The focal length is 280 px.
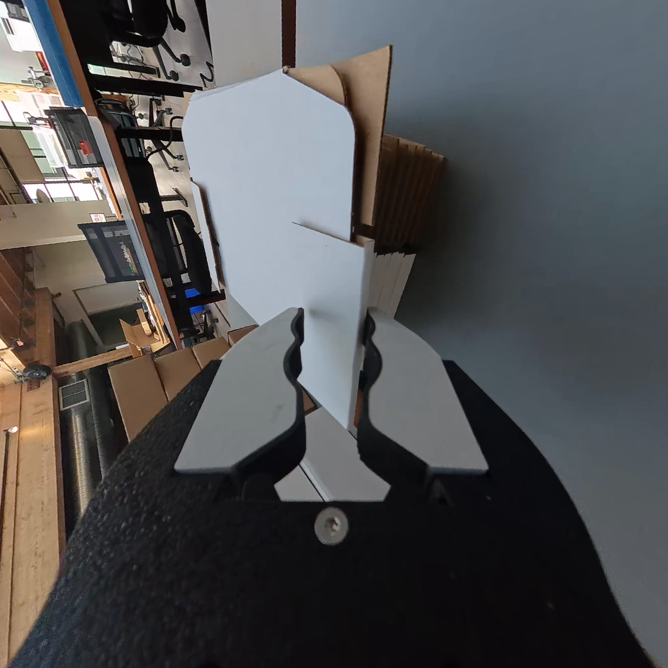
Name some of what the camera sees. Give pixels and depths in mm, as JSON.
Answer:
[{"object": "flat white cardboard box", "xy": [267, 188], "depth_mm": 148}, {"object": "grey table", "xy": [542, 216], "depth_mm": 119}]

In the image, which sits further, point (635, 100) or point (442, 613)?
point (635, 100)

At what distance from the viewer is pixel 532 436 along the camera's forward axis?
0.497 ft

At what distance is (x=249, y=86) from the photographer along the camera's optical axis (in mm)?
131

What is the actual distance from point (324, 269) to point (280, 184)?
0.05m

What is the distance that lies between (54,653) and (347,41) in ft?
0.84

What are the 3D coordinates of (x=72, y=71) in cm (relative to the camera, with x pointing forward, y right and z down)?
(91.4, -85.2, -85.6)

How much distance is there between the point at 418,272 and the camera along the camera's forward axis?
0.18 m

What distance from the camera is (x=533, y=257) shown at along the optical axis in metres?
0.13

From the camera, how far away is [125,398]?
29.9 cm

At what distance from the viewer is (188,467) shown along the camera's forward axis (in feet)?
0.20

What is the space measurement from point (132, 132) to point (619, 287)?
1.88 metres

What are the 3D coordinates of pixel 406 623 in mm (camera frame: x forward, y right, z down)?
(39, 10, 40)

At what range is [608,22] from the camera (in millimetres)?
89

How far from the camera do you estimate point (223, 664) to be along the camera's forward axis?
0.118 ft

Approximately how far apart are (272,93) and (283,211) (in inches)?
1.81

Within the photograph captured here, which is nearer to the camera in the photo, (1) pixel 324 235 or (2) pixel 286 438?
(2) pixel 286 438

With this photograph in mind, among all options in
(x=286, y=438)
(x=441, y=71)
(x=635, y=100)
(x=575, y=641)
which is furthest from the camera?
(x=441, y=71)
